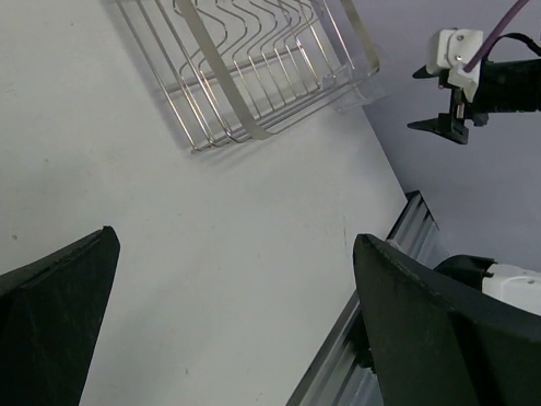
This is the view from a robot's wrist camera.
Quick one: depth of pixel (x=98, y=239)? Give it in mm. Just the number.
132
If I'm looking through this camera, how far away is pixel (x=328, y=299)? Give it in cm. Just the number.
54.4
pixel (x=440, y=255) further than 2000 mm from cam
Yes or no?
No.
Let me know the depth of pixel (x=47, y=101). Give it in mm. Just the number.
333
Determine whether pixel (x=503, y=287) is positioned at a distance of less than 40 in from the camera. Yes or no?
Yes.
